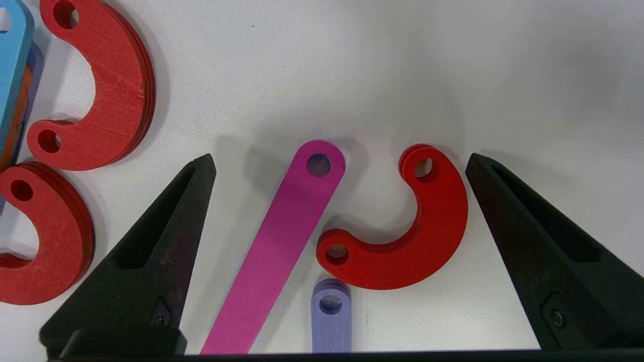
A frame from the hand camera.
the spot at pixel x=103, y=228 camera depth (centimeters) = 15.0
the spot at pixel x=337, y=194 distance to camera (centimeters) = 13.9
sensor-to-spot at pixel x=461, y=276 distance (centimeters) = 14.5
